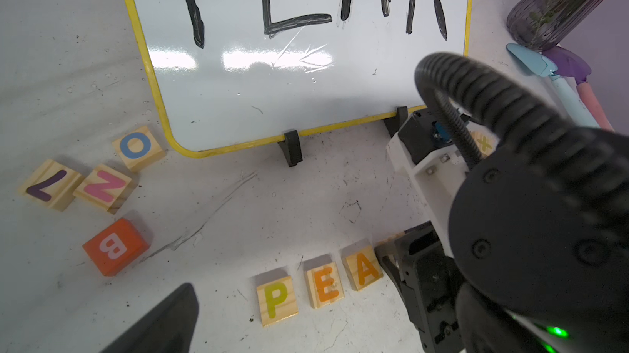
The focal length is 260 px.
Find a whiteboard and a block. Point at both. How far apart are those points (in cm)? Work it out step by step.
Whiteboard: pixel (248, 79), depth ≈ 23.9 cm
Block: pixel (117, 244), depth ≈ 20.2 cm
Gap in the image plane ≈ 15.9 cm
Depth gap = 23.9 − 20.2 = 3.7 cm
Distance = √(gap in the image plane² + depth gap²) = √(15.9² + 3.7²) = 16.3 cm
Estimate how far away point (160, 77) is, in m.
0.212
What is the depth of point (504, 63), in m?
0.468
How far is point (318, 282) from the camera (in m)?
0.232
